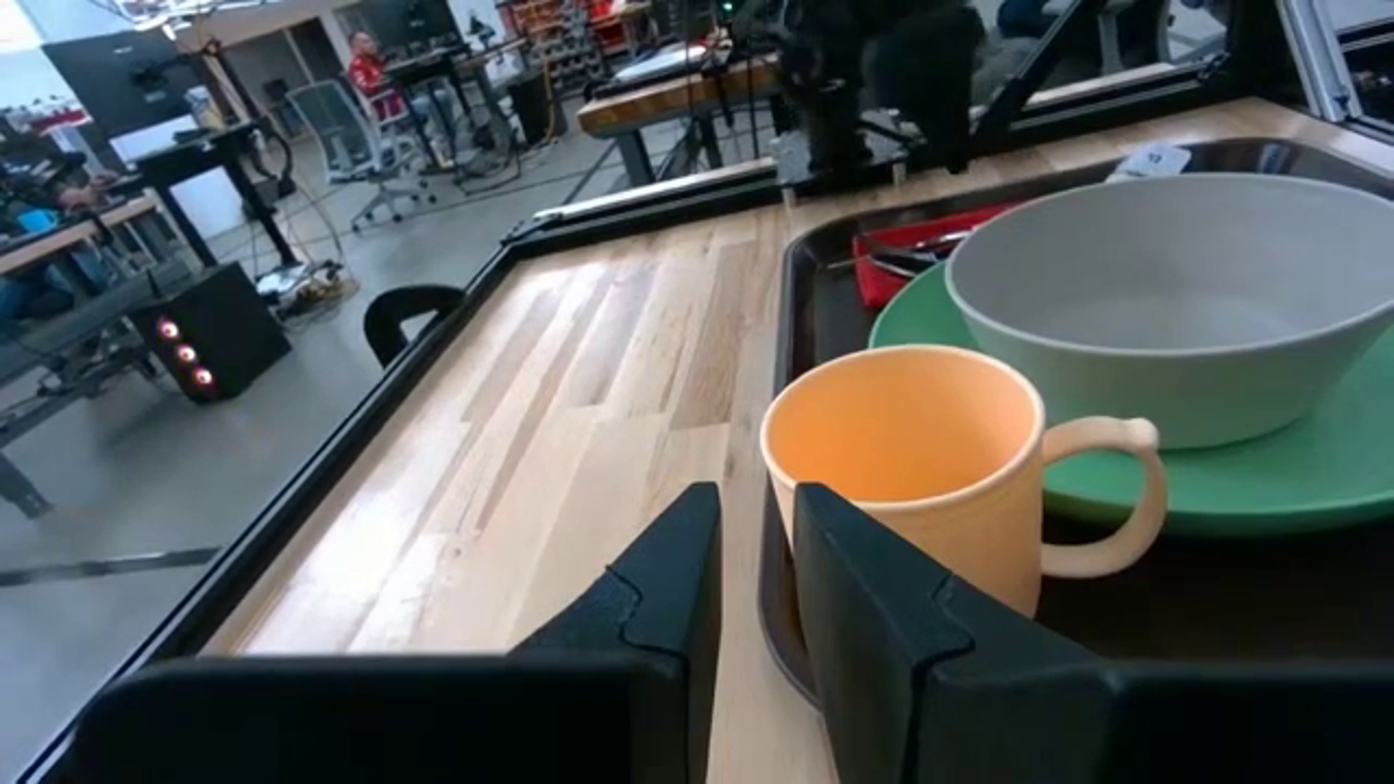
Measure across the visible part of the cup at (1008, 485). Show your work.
Real span ≈ 12.9 cm
Opposite edges: (769, 408), (1157, 534)
Span in pixels = √((1157 - 769)² + (534 - 408)²) = 408 px
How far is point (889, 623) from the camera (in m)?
0.065
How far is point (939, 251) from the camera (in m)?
0.507
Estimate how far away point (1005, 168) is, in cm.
63.5
